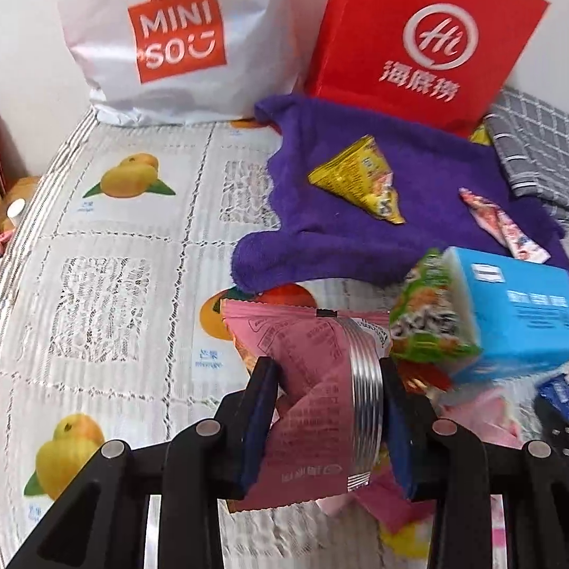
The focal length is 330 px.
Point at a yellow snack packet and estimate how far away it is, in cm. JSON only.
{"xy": [358, 175], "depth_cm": 26.2}
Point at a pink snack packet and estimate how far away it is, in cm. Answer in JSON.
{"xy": [308, 461], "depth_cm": 8.9}
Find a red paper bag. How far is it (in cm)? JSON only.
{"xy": [425, 30], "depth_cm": 25.4}
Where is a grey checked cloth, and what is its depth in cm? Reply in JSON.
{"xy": [546, 149], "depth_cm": 41.9}
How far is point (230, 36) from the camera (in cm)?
22.3
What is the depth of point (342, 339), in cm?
10.9
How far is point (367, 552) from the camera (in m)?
0.151
